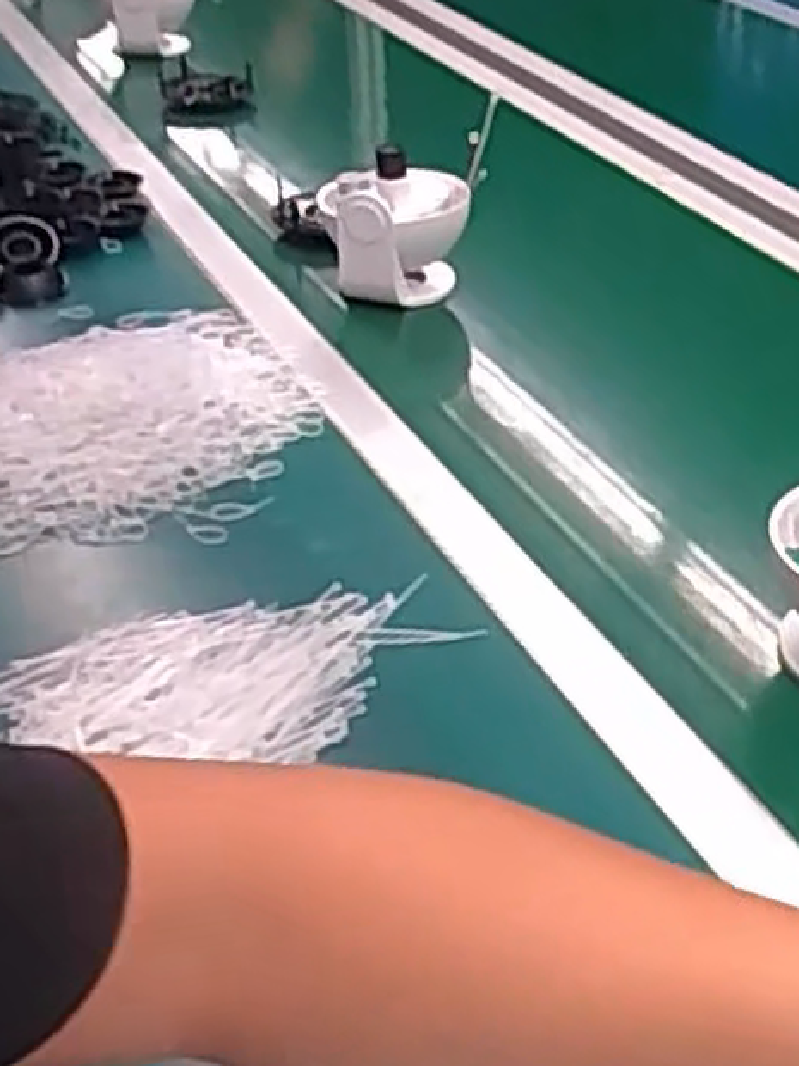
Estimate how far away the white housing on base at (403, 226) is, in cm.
108.8
